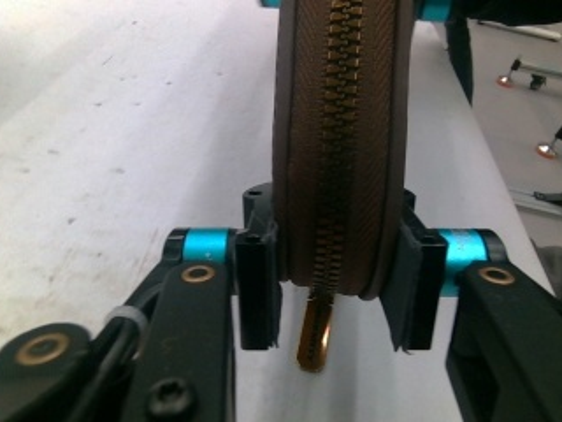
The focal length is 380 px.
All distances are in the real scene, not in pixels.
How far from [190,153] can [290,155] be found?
11.3cm

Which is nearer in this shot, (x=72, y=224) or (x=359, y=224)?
(x=359, y=224)

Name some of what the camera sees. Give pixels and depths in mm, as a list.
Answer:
- zipper [332, 132]: 81 mm

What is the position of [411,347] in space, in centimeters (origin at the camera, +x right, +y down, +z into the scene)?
(2.9, 3.0, 8.3)

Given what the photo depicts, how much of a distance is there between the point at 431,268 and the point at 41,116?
19.9cm

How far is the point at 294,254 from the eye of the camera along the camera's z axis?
0.09 metres

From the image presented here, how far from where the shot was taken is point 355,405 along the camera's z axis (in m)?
0.12

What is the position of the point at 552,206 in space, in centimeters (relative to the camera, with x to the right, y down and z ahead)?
(88.6, -1.4, 121.1)

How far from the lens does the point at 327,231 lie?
8.8 centimetres

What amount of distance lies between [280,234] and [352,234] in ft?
0.06

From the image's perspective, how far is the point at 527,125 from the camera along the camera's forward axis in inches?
62.30

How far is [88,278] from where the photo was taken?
13.6 cm

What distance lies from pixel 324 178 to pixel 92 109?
166mm

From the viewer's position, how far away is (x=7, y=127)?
0.606 feet

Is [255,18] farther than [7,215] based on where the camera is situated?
Yes

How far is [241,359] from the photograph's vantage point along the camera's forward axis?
0.12m

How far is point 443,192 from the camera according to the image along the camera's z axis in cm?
19.3

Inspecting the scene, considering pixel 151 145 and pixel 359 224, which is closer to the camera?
pixel 359 224
